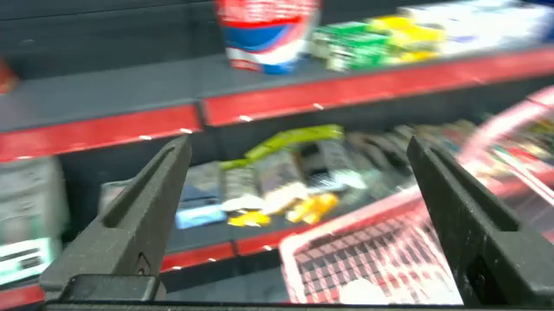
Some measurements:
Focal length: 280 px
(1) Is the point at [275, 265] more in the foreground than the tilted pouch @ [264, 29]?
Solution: no
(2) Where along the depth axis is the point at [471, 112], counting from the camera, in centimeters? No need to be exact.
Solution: Roughly 95 cm.
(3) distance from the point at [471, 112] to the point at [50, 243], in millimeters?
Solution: Best guess: 1280 mm.
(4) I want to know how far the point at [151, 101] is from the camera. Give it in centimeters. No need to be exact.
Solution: Depth: 42 cm.
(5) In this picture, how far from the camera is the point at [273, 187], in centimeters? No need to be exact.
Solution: Around 75 cm.
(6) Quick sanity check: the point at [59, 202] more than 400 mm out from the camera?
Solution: yes
